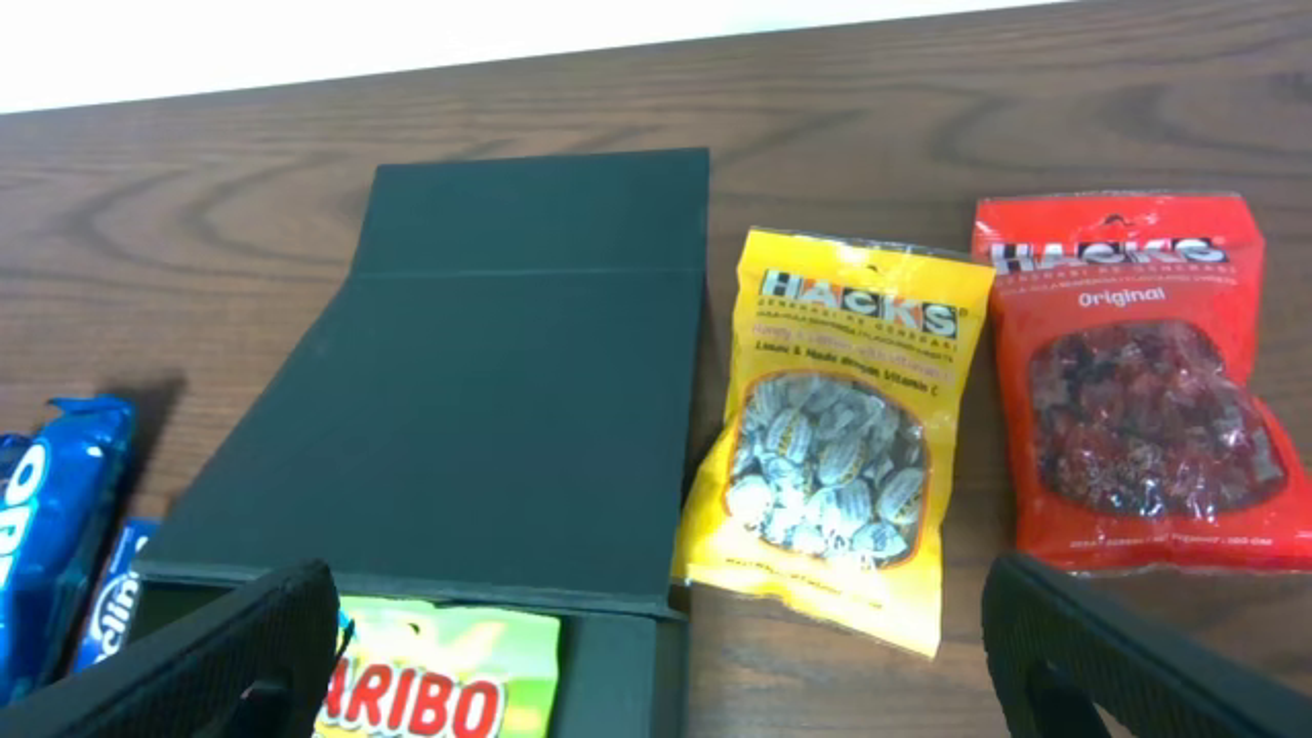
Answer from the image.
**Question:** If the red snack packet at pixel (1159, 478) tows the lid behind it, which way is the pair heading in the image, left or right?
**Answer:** Right

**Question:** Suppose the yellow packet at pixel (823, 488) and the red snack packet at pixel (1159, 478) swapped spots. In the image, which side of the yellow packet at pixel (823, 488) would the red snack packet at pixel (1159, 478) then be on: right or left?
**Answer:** Left

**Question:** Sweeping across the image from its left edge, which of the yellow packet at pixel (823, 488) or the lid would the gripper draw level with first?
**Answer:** The lid

